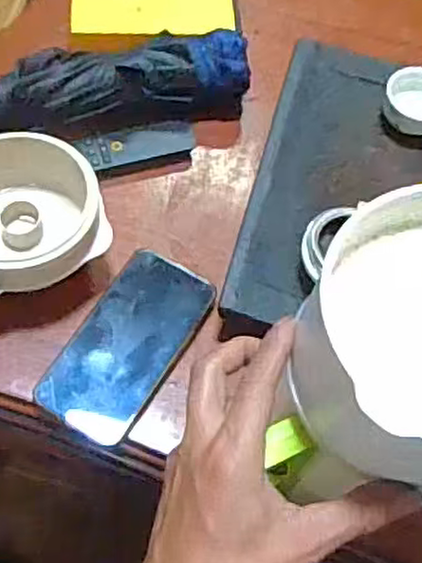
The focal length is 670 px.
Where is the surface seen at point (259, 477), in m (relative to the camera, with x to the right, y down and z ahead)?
(0.023, 0.096, 0.322)

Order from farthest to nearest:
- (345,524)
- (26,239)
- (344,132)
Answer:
(344,132) → (26,239) → (345,524)

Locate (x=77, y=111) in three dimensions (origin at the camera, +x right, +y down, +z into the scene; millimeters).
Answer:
(-114, -141, 567)

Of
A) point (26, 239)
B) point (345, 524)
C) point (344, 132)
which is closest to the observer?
point (345, 524)

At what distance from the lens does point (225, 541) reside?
30.9 centimetres

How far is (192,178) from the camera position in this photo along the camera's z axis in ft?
1.987

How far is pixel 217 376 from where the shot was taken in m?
0.354

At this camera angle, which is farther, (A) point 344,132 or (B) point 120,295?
(A) point 344,132

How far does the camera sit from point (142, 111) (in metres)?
0.593

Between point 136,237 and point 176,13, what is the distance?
0.764ft

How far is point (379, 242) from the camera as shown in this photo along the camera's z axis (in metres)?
0.355

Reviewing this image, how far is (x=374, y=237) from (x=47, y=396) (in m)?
0.256

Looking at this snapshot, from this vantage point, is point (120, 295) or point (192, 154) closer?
point (120, 295)

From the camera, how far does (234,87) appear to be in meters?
0.617

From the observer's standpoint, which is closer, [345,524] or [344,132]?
[345,524]

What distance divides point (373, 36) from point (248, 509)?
580 mm

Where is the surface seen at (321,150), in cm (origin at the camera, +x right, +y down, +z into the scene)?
(9.0, -10.7, 58.6)

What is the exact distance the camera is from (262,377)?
34.0cm

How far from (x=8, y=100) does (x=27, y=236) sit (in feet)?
0.430

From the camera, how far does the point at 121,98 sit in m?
0.584

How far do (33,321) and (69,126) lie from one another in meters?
0.170

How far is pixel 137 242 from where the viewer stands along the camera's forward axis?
0.553 meters

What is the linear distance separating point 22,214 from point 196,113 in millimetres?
194
